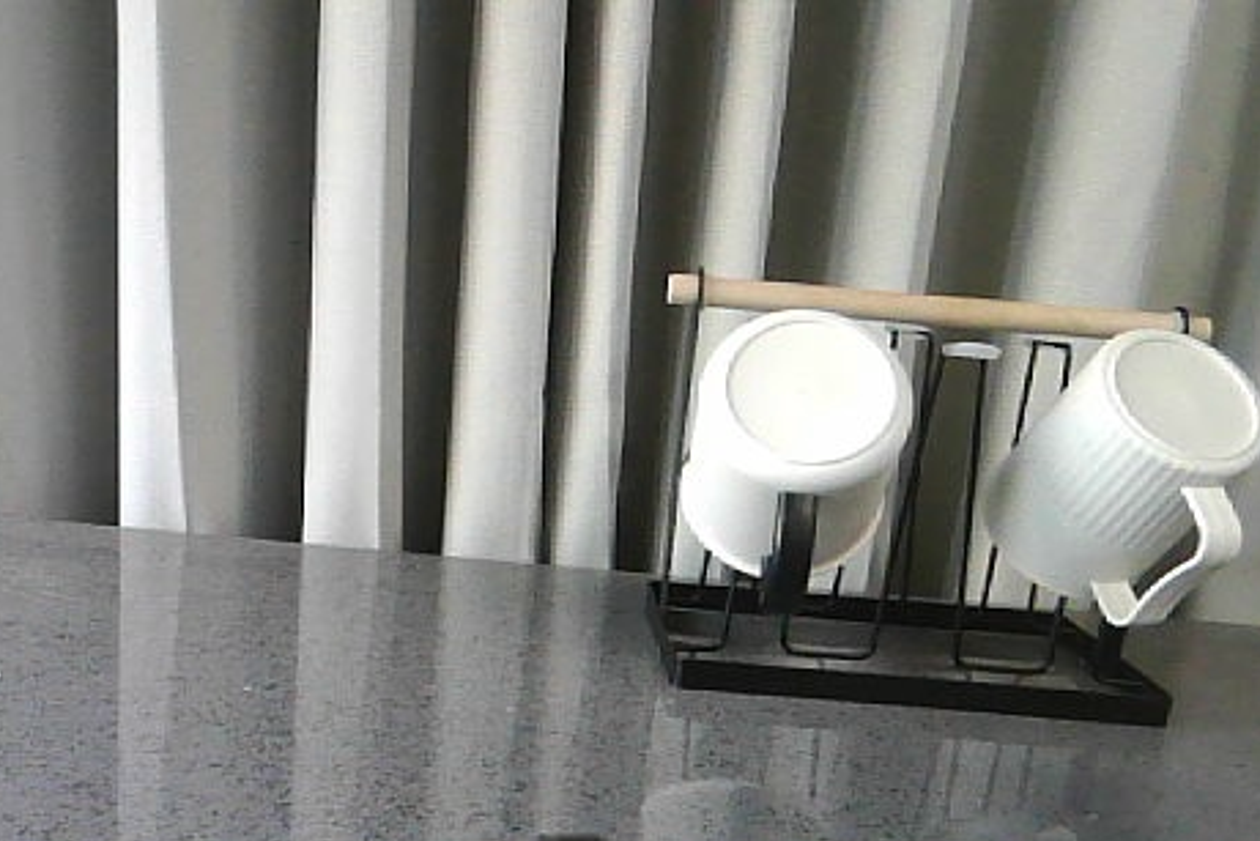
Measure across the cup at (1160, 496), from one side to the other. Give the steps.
Real size ≈ 9.6 cm
Edges: (1054, 405), (1230, 557)
Apparent size = √((1230 − 1054)² + (557 − 405)²) = 233 px
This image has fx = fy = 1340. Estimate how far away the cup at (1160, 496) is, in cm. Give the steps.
Depth = focal length × real size / apparent size = 1340 × 9.6 / 233 = 55.2 cm
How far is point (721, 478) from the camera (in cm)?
58.1
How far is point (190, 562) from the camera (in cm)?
72.4
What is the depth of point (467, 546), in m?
0.796
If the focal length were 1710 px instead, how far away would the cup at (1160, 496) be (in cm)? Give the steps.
Depth = focal length × real size / apparent size = 1710 × 9.6 / 233 = 70.5 cm
